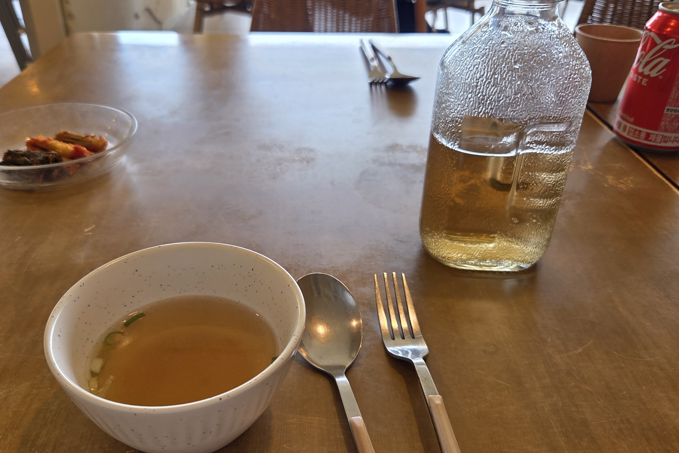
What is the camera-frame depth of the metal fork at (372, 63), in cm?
74.8
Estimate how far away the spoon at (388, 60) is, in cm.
74.8
